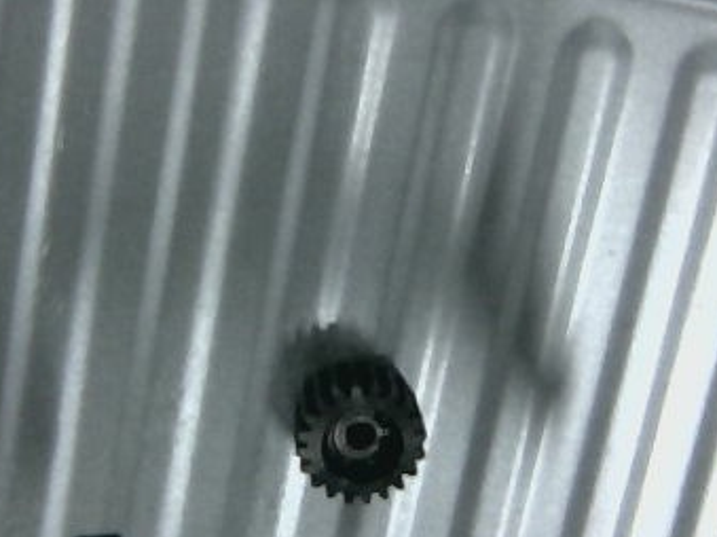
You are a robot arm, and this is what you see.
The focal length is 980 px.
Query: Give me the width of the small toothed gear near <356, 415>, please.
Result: About 2.1 cm
